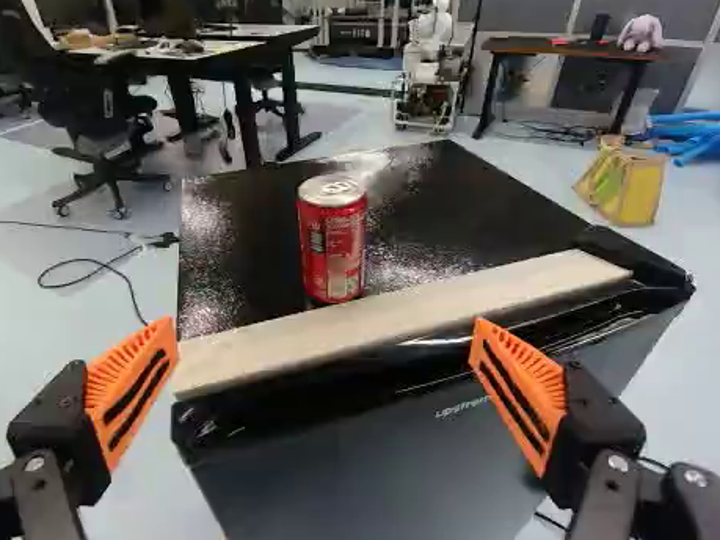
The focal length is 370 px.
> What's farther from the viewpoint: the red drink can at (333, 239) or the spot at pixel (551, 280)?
the spot at pixel (551, 280)
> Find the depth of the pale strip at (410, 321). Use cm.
approximately 33.1 centimeters
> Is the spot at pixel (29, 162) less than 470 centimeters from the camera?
yes
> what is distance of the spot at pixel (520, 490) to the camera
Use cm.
approximately 55.7 centimeters
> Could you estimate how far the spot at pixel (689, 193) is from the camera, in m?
approximately 2.304 meters
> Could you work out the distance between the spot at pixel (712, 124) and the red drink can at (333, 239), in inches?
approximately 138.5 inches
